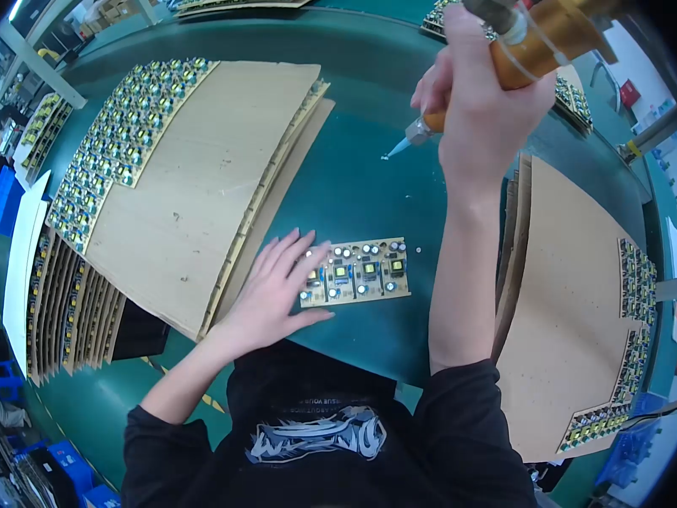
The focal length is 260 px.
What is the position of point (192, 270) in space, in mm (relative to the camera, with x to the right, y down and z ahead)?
(-173, 18, 276)

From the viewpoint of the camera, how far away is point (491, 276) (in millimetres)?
184

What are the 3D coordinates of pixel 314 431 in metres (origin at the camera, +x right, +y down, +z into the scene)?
(-0.033, 0.268, 0.329)

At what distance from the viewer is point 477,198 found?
0.429 ft

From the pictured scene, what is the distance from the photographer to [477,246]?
15.5cm

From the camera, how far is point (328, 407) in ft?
1.245

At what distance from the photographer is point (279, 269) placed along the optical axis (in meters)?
0.292

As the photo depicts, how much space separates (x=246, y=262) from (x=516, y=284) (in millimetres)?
353

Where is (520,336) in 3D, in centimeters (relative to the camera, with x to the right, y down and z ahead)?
(21.7, 9.3, 24.2)

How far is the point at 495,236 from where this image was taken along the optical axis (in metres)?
0.152

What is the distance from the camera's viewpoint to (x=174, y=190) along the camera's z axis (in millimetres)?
296

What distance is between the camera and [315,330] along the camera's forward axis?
32.0 centimetres

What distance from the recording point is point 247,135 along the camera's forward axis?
0.305 m

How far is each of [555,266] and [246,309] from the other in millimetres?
385
